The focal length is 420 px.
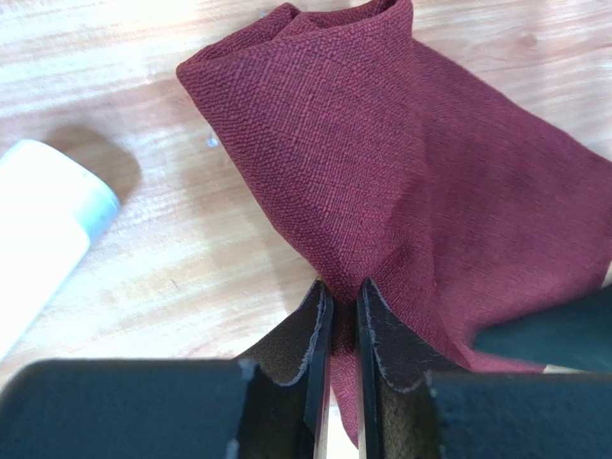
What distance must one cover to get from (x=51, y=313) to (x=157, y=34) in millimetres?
99

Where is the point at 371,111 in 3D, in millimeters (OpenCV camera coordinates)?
(20, -36, 125)

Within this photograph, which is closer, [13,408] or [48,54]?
[13,408]

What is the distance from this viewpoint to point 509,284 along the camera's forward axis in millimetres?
194

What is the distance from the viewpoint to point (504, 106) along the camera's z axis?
16.6 cm

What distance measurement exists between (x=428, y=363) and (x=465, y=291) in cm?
12.5

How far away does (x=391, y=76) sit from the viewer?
5.03 inches

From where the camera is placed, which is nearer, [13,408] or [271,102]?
[13,408]

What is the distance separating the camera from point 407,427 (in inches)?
1.58

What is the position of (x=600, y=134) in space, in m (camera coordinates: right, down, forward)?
(0.142, -0.046, 0.185)

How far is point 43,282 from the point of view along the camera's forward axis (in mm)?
125

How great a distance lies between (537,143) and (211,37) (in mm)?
140

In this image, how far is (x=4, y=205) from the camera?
0.111 meters

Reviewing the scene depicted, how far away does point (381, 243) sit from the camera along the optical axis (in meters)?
0.136

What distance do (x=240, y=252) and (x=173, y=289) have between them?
2.7 centimetres

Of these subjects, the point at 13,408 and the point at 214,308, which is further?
the point at 214,308

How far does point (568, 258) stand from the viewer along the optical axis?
0.200 m
